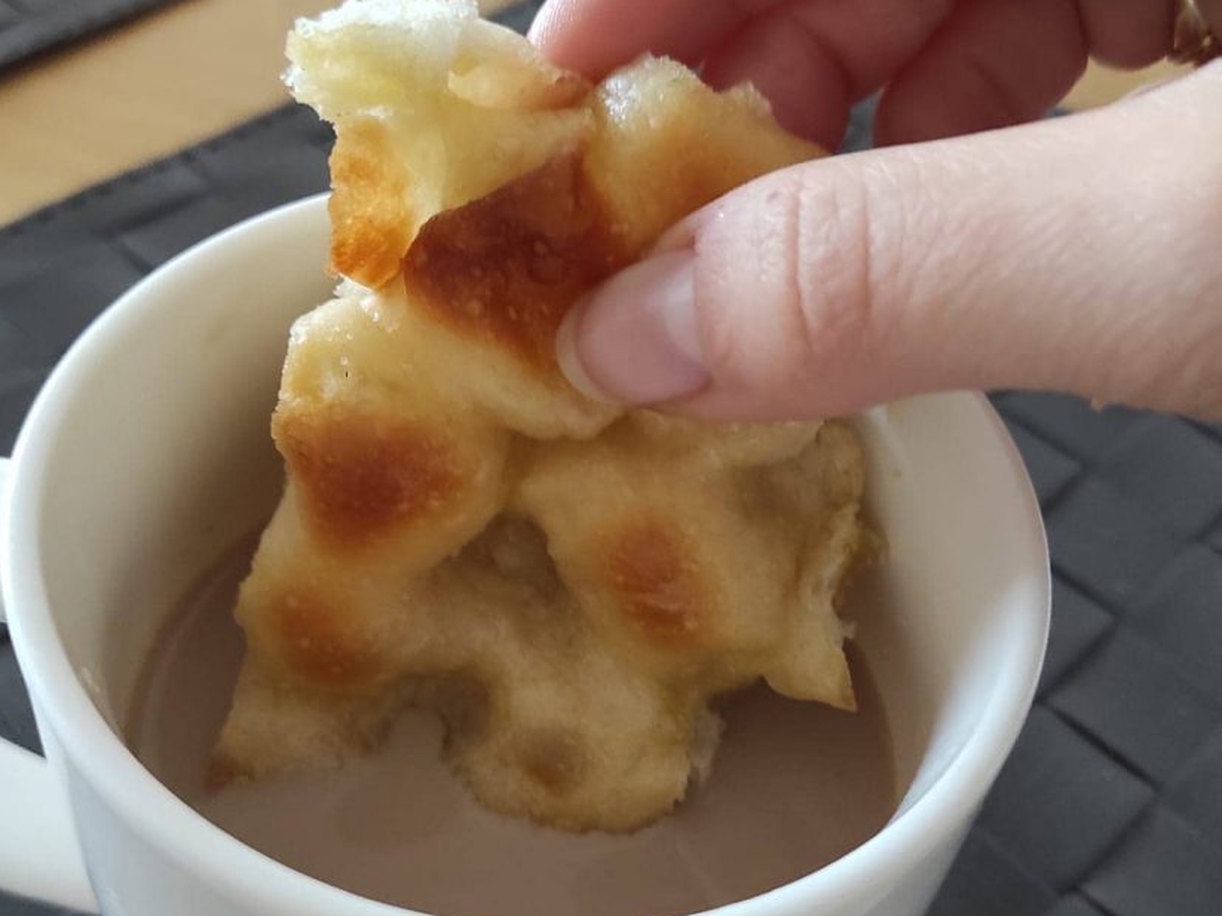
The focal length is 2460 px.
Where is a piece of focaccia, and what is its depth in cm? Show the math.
Position in the image: (507, 455)
Opposite edges: (465, 3), (567, 824)
Apparent size = sqrt((567 - 465)^2 + (824 - 3)^2) = 827 px
Real size ≈ 7.9 cm
Depth = focal length * real size / apparent size = 2460 * 7.9 / 827 = 23.5 cm
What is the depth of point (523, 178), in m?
0.227
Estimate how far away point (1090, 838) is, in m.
0.297
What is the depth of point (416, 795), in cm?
25.0
